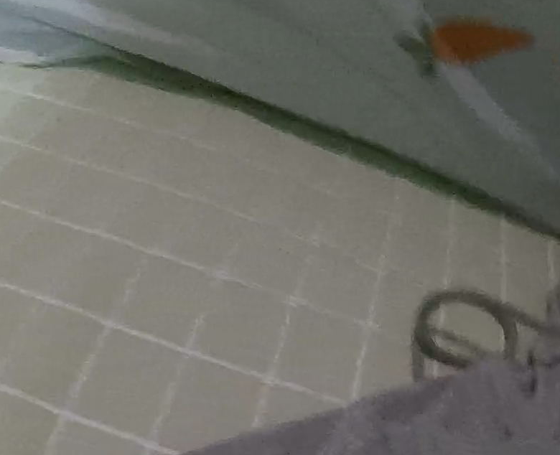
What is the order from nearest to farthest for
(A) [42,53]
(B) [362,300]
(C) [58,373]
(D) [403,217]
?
(C) [58,373]
(B) [362,300]
(D) [403,217]
(A) [42,53]

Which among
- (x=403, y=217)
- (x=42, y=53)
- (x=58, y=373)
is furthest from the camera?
(x=42, y=53)

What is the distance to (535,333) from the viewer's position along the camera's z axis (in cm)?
27.0

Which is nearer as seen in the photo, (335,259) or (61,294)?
(61,294)

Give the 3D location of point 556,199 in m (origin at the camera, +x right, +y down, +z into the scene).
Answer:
(0.183, -0.027, 0.334)

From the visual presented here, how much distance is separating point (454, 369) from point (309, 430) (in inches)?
3.42

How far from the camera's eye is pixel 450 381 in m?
0.22

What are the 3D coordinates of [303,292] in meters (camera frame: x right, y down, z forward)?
(0.012, 0.032, 0.264)

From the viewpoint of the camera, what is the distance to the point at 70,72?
36.6 cm

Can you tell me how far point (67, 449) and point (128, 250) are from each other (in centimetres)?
10.4

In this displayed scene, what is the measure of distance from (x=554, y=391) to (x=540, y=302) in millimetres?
83

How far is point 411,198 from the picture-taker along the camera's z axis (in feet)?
1.10

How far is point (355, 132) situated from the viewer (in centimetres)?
35.4

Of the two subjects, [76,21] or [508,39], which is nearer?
[508,39]

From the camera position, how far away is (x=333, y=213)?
1.016ft

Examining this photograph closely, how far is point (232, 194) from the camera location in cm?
30.3

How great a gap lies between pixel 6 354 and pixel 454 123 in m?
0.28

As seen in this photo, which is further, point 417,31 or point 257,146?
point 257,146

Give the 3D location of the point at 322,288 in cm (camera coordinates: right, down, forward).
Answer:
(2.1, 3.1, 26.8)

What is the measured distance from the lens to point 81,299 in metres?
0.24

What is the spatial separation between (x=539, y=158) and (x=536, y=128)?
24 millimetres

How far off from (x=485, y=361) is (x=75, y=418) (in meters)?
0.18

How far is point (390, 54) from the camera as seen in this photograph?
304mm
